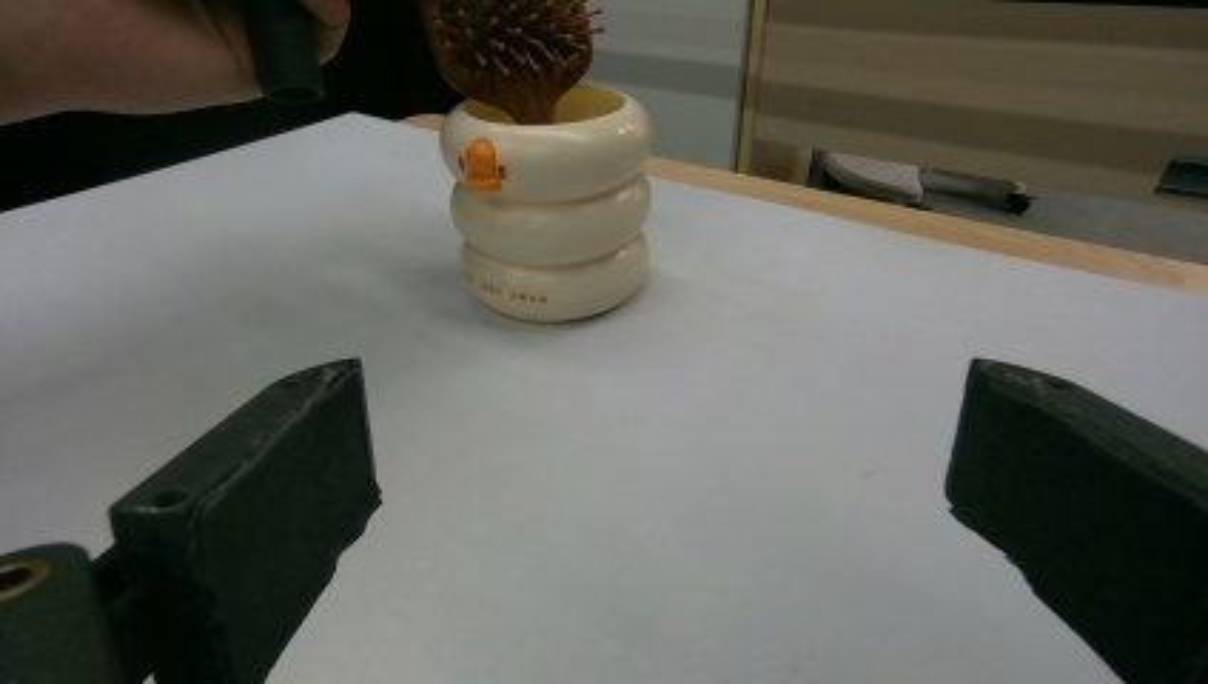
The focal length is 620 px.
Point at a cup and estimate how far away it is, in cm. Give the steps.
Position in the image: (548, 229)
Edges: (544, 127), (575, 321)
Size in pixels = √((575 − 544)² + (321 − 127)²) = 196 px
True size ≈ 9.4 cm
Depth = focal length × true size ÷ size in pixels = 620 × 9.4 ÷ 196 = 29.7 cm
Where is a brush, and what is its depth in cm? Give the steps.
Position in the image: (514, 49)
Edges: (437, 62), (588, 62)
Size in pixels = 588 − 437 = 151 px
True size ≈ 7.2 cm
Depth = focal length × true size ÷ size in pixels = 620 × 7.2 ÷ 151 = 29.6 cm
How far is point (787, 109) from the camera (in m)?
1.428
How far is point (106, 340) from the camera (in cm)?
31.5
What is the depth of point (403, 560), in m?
0.205
